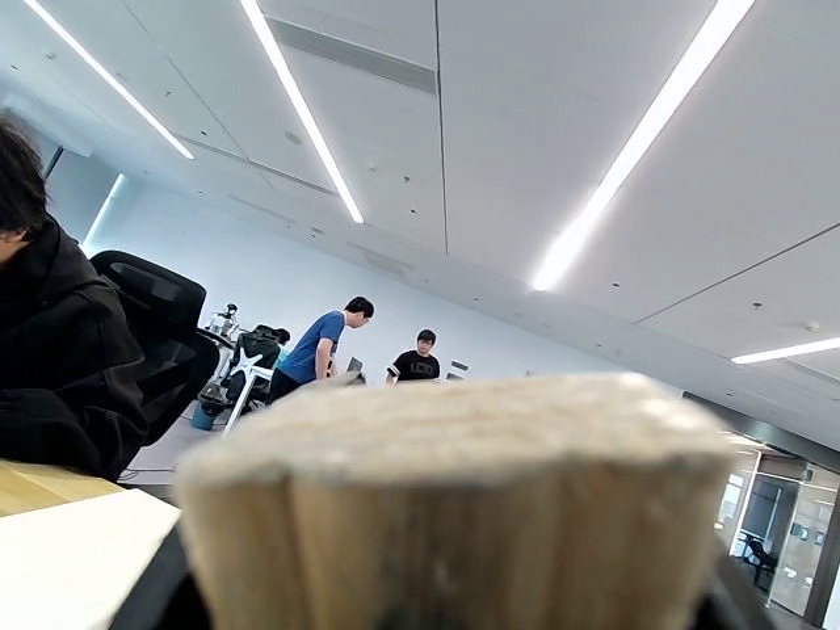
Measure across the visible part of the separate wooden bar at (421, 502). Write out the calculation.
Physical span: about 7.1 cm
Edges: (180, 502), (718, 502)
Apparent span = 718 - 180 = 538 px
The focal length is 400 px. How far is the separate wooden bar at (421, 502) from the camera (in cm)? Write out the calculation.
Depth = focal length * physical span / apparent span = 400 * 7.1 / 538 = 5.3 cm
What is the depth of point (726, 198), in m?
2.040
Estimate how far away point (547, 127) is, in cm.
204.4
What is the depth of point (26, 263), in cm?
67.1
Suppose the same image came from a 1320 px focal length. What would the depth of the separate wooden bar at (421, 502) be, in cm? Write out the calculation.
Depth = focal length * physical span / apparent span = 1320 * 7.1 / 538 = 17.4 cm
